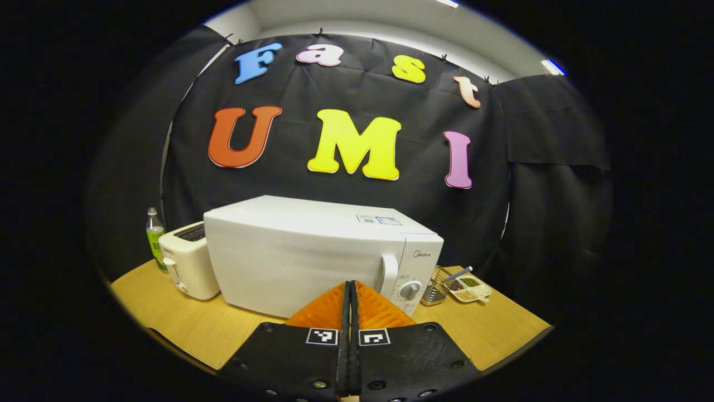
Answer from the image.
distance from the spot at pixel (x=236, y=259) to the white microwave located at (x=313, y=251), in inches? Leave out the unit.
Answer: 5.8
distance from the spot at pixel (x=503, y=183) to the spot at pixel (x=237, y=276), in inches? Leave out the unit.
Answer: 47.5
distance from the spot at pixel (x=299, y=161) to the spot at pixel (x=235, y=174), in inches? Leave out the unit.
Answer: 10.7
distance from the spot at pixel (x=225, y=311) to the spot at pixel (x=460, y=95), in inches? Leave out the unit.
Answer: 55.8
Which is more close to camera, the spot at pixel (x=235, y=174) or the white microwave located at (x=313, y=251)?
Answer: white microwave located at (x=313, y=251)
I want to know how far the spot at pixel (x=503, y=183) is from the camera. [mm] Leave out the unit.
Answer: 747
